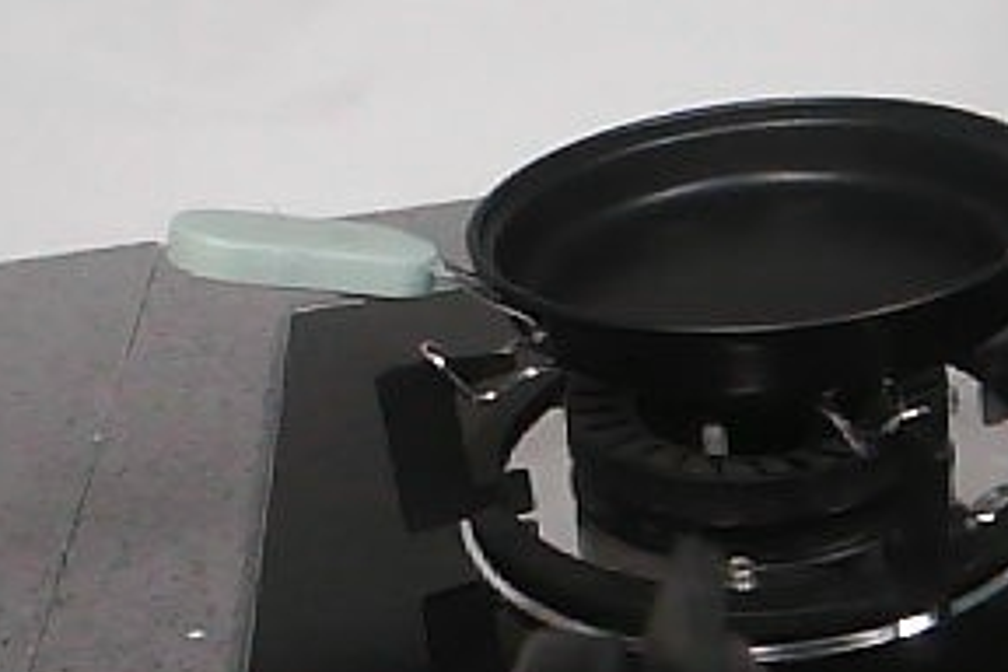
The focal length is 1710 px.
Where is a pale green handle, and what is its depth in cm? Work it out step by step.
Pixel: (288, 253)
Edge pixels: (165, 239), (441, 267)
Size in pixels = √((441 − 165)² + (267 − 239)²) = 277 px
Actual size ≈ 6.6 cm
Depth = focal length × actual size ÷ size in pixels = 1710 × 6.6 ÷ 277 = 40.7 cm
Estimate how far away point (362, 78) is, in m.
0.713
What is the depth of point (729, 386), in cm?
40.6
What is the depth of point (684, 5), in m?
0.717
